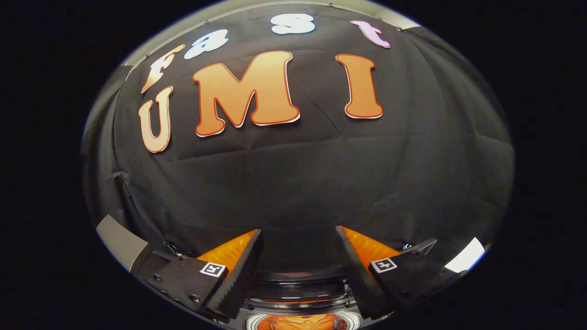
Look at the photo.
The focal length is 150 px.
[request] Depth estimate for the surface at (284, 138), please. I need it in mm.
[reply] Around 468 mm
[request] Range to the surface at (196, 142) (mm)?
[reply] Around 452 mm
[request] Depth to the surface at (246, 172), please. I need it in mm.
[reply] Around 499 mm
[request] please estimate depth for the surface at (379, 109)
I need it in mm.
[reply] Around 448 mm
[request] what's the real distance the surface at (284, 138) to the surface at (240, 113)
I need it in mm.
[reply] Around 178 mm
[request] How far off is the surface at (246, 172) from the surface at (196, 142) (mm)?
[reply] Around 246 mm
